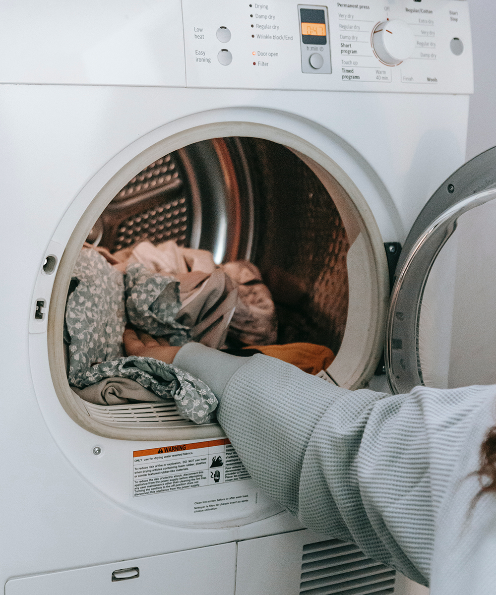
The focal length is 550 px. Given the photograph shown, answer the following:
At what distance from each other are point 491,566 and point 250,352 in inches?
25.2

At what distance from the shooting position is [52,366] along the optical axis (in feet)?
2.34

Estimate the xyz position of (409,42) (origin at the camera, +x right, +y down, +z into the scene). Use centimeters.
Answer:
(24, -38, 81)

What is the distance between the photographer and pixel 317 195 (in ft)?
3.27

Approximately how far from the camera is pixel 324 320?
3.57ft

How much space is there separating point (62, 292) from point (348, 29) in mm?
556

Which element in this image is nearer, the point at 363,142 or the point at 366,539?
the point at 366,539

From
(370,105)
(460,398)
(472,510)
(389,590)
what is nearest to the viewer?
(472,510)

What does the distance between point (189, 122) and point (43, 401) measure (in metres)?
0.42

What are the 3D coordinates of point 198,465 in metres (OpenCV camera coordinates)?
(-0.07, 0.25, 0.81)

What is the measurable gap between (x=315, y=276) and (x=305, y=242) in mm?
71

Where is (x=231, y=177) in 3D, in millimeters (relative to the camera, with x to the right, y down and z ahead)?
(-33, -243, 1104)

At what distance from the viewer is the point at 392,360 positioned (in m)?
0.87

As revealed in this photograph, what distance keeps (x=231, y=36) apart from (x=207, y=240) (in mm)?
476

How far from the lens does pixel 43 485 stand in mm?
718

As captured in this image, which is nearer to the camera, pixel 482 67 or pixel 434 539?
pixel 434 539

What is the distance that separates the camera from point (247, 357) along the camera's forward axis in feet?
2.99

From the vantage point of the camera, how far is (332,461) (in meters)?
0.66

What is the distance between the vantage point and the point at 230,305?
108cm

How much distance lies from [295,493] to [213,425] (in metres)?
0.15

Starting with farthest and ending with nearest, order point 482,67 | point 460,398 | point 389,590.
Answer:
point 482,67 → point 389,590 → point 460,398

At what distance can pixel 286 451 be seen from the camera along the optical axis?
72 centimetres

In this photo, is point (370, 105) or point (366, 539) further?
point (370, 105)
